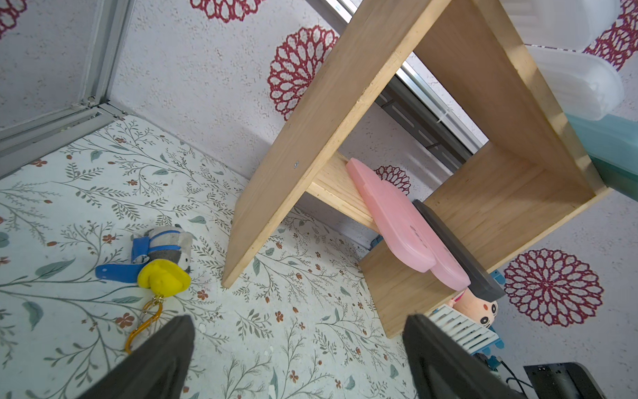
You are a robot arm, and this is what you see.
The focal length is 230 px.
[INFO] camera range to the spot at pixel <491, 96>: 33.0 cm
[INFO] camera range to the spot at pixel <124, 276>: 25.8 cm
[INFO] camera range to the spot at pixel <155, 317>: 25.1 cm
